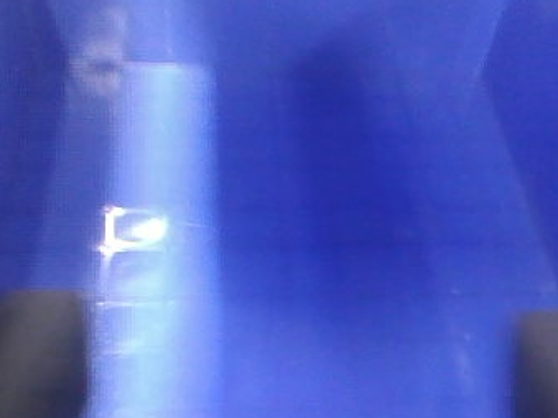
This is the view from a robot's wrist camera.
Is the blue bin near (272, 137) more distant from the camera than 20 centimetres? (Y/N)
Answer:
Y
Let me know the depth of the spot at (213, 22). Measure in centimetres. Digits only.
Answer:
52
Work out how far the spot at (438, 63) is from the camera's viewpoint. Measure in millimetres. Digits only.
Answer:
556
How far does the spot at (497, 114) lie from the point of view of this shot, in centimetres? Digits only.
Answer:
53
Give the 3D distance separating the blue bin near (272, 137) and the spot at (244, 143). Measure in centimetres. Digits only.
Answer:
2
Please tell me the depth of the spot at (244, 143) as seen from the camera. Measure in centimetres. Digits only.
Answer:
51
